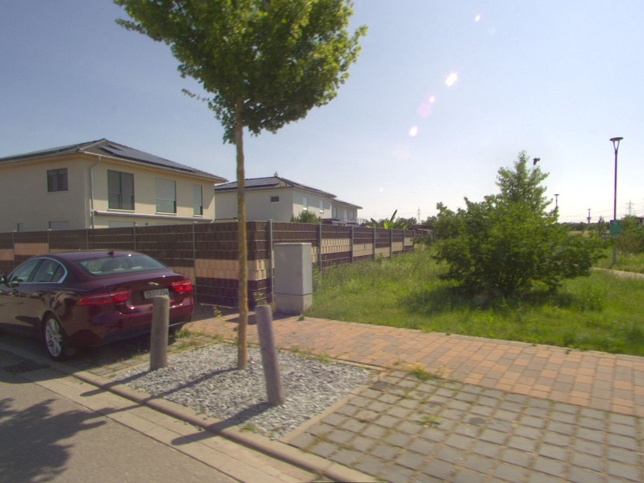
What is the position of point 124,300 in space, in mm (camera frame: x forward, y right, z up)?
(5346, -2588, -754)

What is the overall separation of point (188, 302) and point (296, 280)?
90.1 inches

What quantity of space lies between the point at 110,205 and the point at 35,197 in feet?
14.7

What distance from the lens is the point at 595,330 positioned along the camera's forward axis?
18.3ft

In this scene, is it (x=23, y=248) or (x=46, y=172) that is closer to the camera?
(x=23, y=248)

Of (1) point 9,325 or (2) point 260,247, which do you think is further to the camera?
(2) point 260,247

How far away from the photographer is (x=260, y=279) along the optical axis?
8486 millimetres

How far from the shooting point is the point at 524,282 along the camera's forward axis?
7.76m

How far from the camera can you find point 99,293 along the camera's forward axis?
205 inches

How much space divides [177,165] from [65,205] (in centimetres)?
738

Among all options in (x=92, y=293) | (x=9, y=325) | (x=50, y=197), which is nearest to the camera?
(x=92, y=293)

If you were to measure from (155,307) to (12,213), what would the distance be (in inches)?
999

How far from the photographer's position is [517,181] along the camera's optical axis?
15306 millimetres

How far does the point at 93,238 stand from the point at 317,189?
3016cm

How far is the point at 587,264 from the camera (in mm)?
7604

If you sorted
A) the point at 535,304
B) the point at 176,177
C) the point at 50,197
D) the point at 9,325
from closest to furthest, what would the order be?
the point at 9,325
the point at 535,304
the point at 50,197
the point at 176,177

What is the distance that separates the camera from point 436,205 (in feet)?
31.6

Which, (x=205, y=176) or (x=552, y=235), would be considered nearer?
(x=552, y=235)

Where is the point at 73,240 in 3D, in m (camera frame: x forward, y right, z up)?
(13.01, -7.89, 0.02)

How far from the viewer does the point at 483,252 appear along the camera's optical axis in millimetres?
7672

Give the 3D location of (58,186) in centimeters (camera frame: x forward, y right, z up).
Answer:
(2245, -1437, 286)

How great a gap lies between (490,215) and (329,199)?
116 ft

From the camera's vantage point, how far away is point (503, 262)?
7.62 meters
